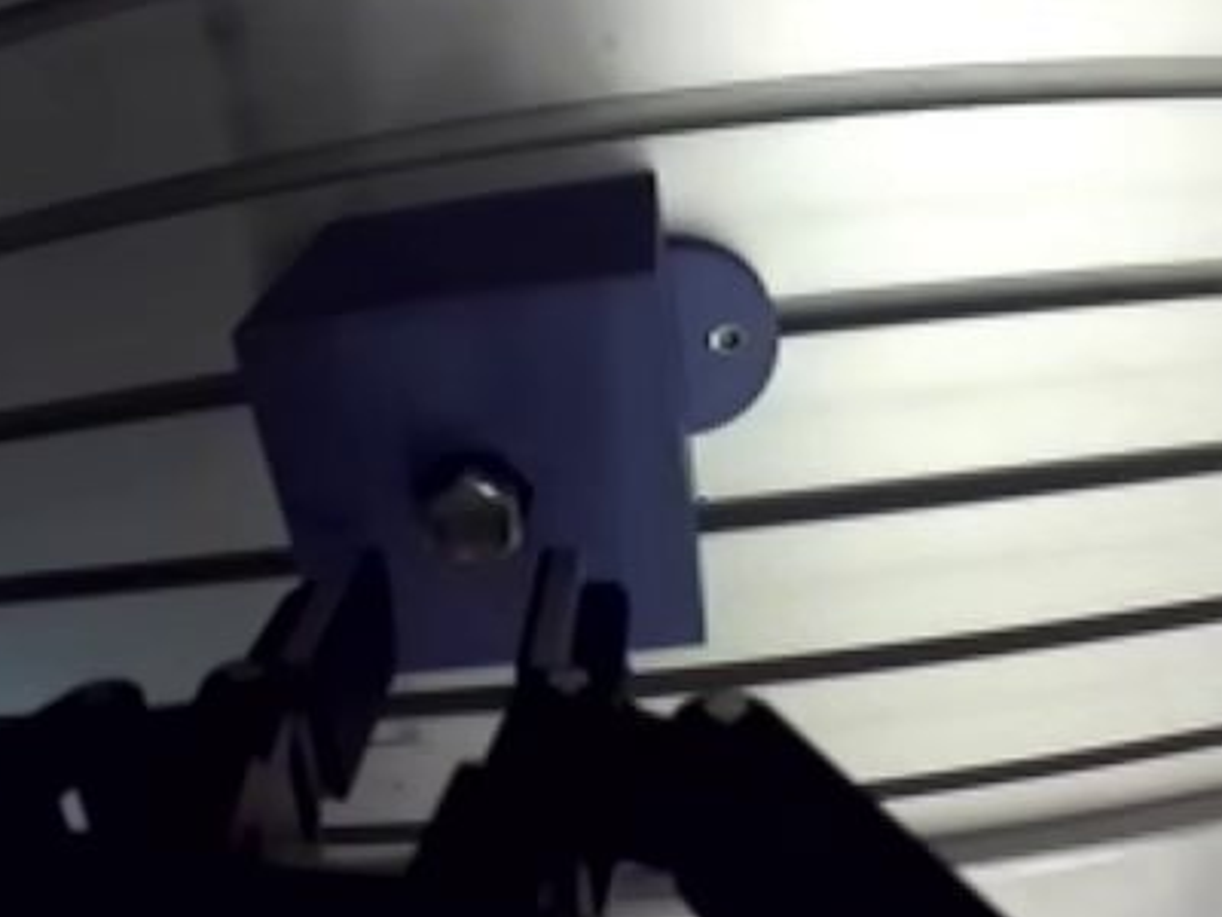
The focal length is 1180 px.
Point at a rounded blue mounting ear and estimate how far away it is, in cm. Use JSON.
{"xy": [716, 288], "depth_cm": 25.1}
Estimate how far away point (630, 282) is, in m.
0.189
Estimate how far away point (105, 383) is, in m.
0.268
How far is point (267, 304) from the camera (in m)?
0.201
